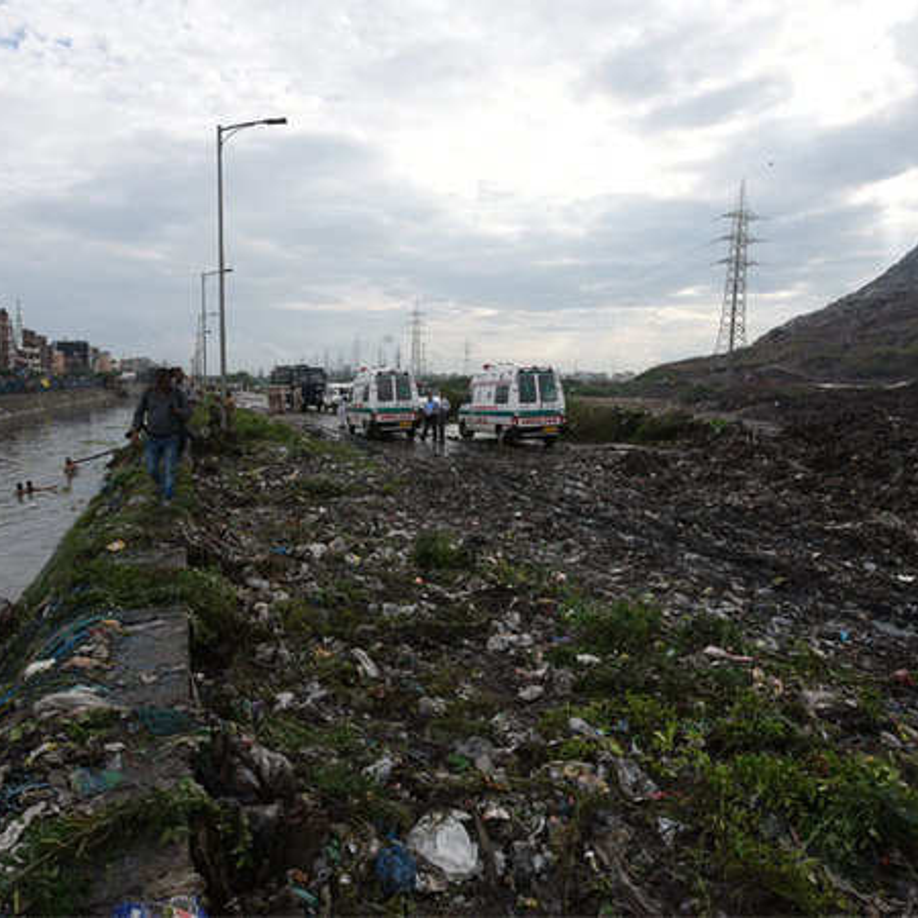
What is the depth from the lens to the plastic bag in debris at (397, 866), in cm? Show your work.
Edge pixels: (395, 840), (395, 893)
True span across the view ≈ 24.3 cm
Span in pixels = 893 − 840 = 53 px
Focal length ≈ 670 px
Distance = focal length × true span / span in pixels = 670 × 24.3 / 53 = 307.2 cm
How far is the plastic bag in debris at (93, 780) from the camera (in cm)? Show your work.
Edge pixels: (70, 780), (122, 780)
True span across the view ≈ 24.3 cm
Span in pixels = 122 − 70 = 52 px
Distance = focal length × true span / span in pixels = 670 × 24.3 / 52 = 313.1 cm
